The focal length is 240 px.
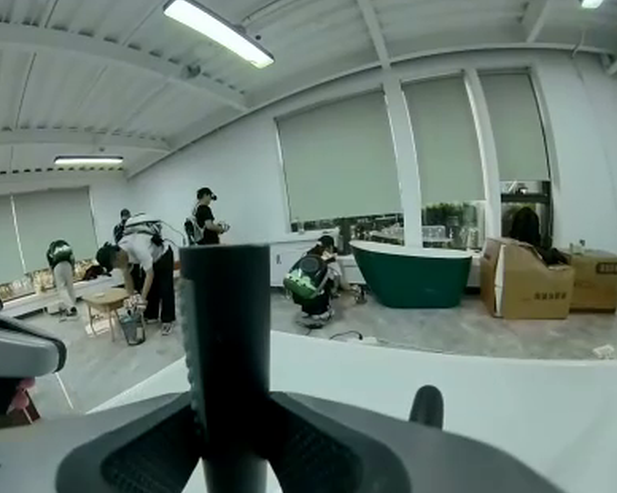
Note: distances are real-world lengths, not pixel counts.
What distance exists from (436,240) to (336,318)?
1625 millimetres

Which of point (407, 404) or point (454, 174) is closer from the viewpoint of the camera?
point (407, 404)

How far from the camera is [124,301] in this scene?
1883 millimetres

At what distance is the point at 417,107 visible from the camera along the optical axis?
9.038ft

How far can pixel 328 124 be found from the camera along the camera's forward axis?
315.9 cm

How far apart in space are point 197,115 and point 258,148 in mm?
1111

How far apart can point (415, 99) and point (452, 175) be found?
987 millimetres

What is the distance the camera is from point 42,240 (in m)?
2.763

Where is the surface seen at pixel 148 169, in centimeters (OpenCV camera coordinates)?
(-331.8, -177.7, 431.8)

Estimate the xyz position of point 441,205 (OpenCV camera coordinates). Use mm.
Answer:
(1591, -492, 2860)

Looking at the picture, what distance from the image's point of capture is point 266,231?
3654 mm

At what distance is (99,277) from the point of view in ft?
12.516

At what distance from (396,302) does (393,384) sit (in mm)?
1927

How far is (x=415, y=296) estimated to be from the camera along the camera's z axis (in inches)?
93.34

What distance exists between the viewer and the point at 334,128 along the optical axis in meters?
3.138

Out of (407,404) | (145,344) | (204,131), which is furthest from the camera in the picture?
(204,131)

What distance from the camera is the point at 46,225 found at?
2.842 meters

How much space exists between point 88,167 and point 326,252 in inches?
192.92

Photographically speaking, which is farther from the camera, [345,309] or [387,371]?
[345,309]

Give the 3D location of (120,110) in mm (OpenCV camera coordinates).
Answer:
(-2326, -1911, 2332)

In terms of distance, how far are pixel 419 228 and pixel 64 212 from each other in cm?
604.0

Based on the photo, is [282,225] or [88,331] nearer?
[88,331]

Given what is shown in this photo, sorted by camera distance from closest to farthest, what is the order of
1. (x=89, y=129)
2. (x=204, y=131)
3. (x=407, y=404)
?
1. (x=407, y=404)
2. (x=89, y=129)
3. (x=204, y=131)
